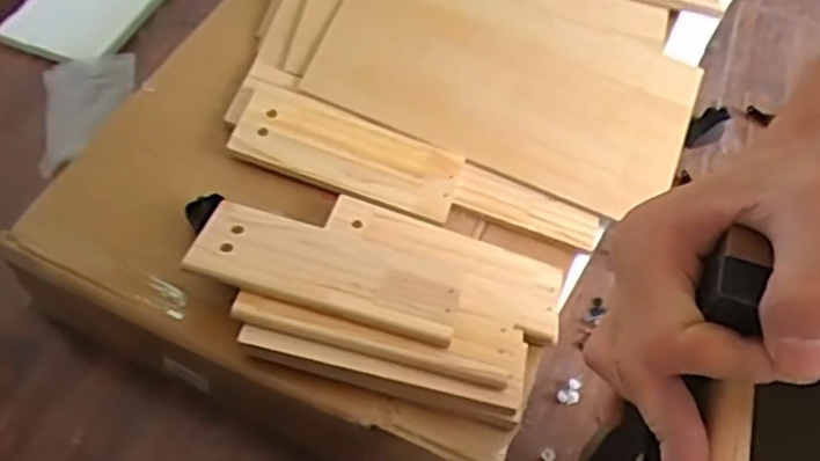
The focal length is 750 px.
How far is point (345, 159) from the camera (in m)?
0.988
